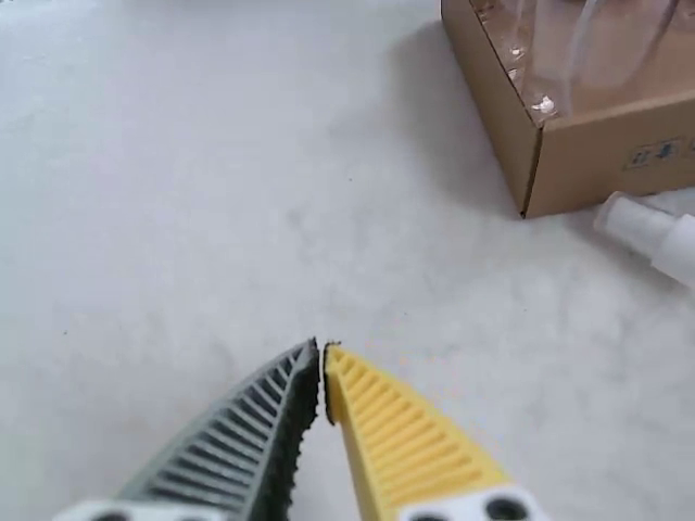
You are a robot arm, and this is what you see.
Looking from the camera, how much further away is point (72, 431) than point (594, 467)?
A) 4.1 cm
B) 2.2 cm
A

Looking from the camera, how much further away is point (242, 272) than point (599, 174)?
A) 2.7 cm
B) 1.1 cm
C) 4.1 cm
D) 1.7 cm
C

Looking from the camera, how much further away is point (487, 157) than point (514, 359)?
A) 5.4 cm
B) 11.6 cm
A

